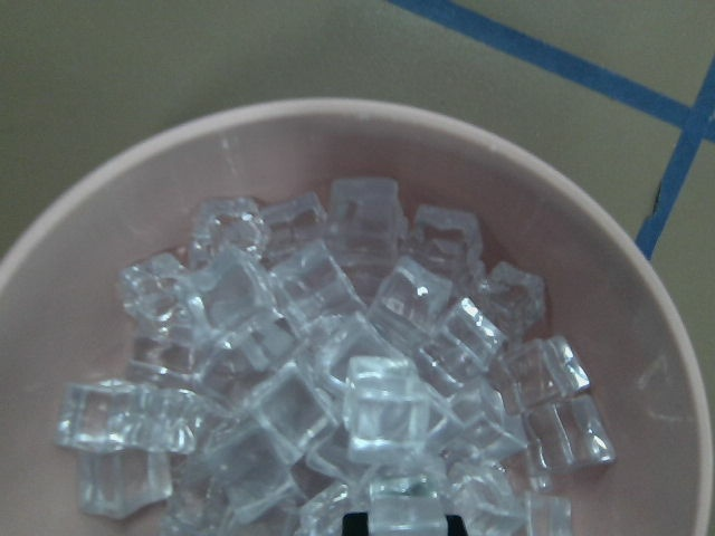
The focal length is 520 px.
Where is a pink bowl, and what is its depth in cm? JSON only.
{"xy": [274, 151], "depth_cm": 14.2}
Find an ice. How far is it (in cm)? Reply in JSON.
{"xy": [120, 480], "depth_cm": 17.3}
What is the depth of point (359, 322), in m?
0.166
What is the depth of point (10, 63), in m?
0.209
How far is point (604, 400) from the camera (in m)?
0.173
